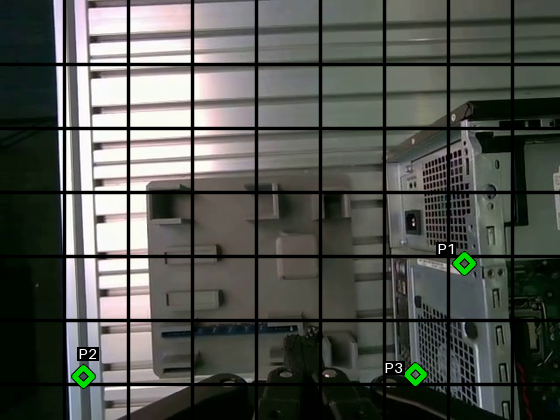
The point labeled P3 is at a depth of 31.6 cm.
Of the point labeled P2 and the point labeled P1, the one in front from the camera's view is the point labeled P1.
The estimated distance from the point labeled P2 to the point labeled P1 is 38.8 cm.
